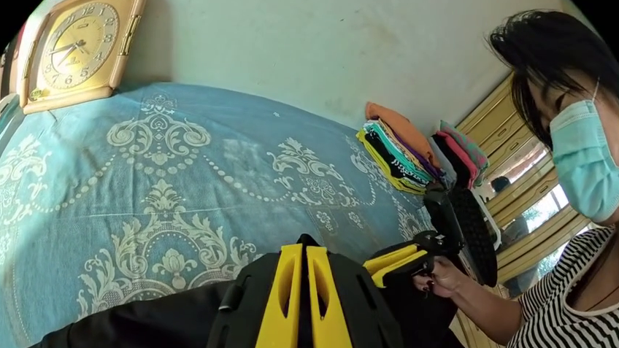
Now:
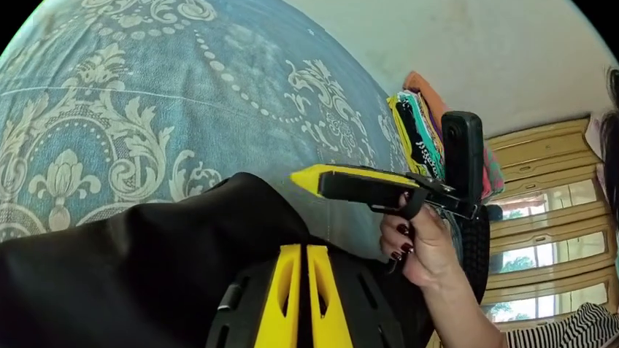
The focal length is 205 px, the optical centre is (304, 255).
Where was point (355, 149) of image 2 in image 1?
[335, 195]
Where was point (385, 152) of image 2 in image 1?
[364, 184]
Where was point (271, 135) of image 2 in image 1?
[274, 212]
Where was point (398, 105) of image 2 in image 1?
[366, 136]
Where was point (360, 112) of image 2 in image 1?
[333, 163]
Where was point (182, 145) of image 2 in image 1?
[230, 234]
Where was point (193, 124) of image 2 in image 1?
[231, 221]
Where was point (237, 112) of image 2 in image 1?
[251, 206]
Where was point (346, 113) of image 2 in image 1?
[321, 170]
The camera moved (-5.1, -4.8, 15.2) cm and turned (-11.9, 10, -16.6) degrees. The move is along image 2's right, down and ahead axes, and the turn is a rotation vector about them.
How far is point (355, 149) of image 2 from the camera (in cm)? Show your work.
Same point in image 1: (335, 195)
Lens distortion: too large to triangulate
Depth by eye ≈ 38.8 cm
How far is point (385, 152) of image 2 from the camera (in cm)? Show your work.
Same point in image 1: (364, 184)
Lens distortion: too large to triangulate
Depth by eye ≈ 52.3 cm
